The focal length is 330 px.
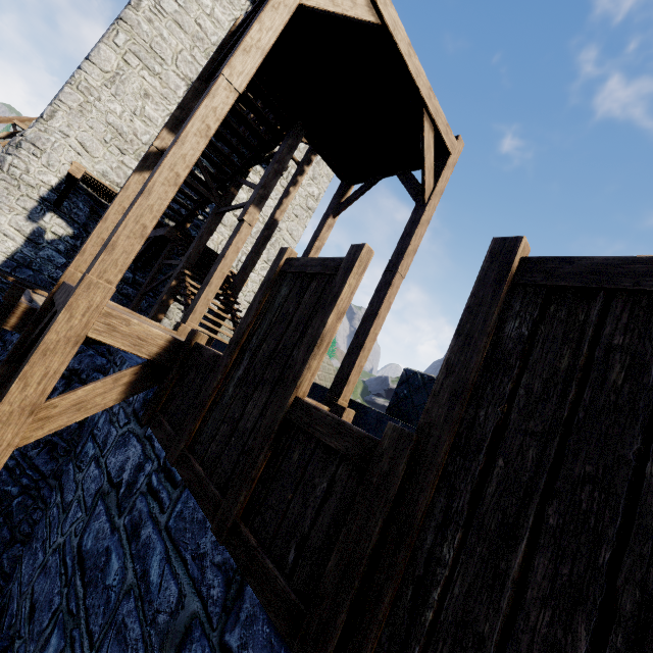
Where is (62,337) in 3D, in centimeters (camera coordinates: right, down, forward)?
(-242, 10, 300)

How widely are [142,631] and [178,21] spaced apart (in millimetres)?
16677

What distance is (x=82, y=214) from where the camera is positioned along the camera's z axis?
10633mm

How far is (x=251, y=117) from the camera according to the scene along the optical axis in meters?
11.5

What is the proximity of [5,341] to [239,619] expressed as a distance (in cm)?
869

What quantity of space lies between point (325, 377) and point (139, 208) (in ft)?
20.3

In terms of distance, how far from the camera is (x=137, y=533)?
9.19ft

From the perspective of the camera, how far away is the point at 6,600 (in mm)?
3936

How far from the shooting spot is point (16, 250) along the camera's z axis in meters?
9.45

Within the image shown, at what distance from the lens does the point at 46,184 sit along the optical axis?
31.9 feet

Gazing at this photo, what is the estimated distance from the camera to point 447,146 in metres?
6.40

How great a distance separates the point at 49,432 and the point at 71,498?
1.59 meters

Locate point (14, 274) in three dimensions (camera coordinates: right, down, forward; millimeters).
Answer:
(-9040, -1494, 9469)

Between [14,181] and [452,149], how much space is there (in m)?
11.9

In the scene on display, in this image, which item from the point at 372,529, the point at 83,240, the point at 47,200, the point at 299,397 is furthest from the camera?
the point at 83,240

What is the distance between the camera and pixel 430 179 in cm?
632

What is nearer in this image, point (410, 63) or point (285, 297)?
point (285, 297)

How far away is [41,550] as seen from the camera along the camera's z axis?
3.95m

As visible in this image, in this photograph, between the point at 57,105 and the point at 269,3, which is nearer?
the point at 269,3

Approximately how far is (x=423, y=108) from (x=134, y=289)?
36.1 feet

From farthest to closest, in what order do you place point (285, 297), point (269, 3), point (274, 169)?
point (274, 169), point (269, 3), point (285, 297)

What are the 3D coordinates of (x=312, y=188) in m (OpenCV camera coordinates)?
(-0.70, -7.03, 16.61)

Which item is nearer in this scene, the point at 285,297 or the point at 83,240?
the point at 285,297
